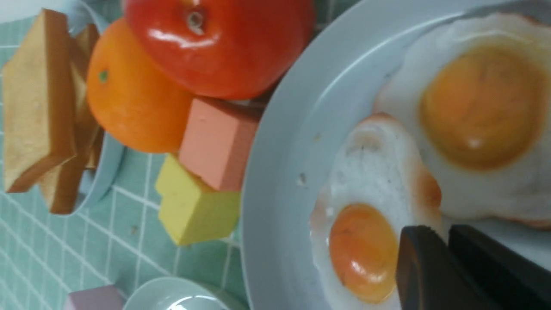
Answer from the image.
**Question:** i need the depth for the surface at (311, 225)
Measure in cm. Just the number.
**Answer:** 16.6

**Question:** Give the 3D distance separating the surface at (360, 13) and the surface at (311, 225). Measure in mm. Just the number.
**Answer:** 88

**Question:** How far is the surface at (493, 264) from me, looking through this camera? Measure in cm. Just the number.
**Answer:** 9.0

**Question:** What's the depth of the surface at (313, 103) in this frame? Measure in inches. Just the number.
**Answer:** 7.0

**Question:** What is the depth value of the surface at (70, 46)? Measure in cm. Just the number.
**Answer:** 30.3

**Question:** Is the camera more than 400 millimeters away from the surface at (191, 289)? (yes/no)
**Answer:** No

